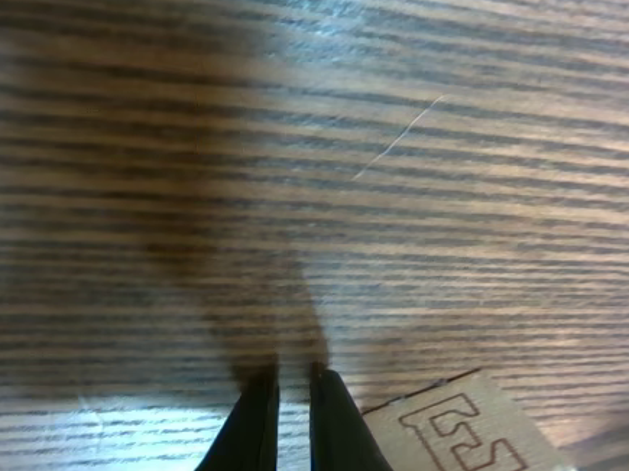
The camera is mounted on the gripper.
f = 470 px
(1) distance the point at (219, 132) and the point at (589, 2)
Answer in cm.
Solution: ~6.8cm
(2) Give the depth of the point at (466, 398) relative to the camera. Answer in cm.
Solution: ~10.2cm
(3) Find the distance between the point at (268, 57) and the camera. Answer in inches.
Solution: ~2.8in
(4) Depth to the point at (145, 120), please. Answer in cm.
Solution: ~7.1cm
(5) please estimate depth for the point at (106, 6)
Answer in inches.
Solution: ~2.5in
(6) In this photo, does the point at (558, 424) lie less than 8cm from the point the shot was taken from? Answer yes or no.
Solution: no
